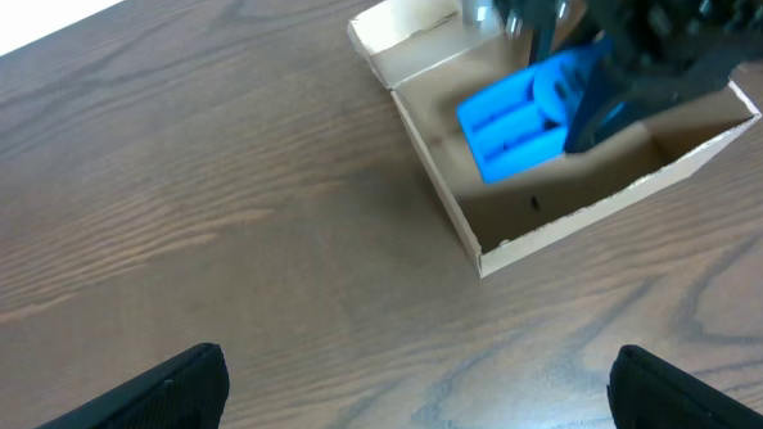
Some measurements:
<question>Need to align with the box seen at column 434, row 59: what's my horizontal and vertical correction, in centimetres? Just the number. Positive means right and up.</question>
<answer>[+2.1, +3.3]</answer>
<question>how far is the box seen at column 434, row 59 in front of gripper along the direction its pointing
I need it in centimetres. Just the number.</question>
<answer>37.2</answer>
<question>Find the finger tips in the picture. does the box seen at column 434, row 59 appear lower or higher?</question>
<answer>higher</answer>
